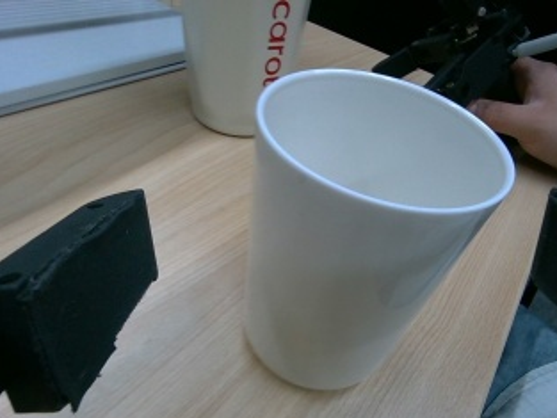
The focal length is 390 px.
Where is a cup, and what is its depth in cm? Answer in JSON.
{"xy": [242, 32], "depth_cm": 22.2}
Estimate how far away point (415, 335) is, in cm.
18.2
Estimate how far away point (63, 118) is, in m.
0.252
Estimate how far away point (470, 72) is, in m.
0.276
